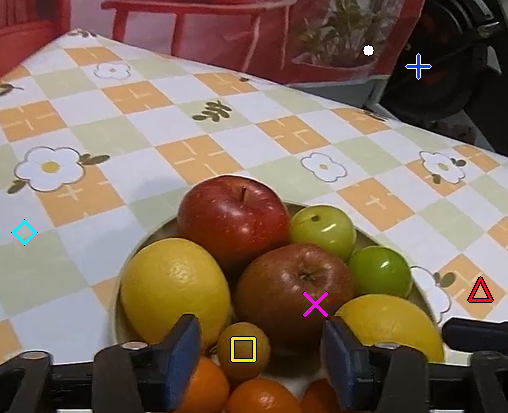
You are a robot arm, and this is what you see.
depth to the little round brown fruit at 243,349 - 20.9 centimetres
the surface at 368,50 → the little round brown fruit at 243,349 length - 119.3 centimetres
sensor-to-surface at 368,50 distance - 123.2 centimetres
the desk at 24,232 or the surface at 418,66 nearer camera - The desk at 24,232
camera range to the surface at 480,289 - 34.2 centimetres
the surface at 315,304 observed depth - 22.1 centimetres
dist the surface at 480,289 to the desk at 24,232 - 35.2 centimetres
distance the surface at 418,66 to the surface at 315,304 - 136.7 centimetres
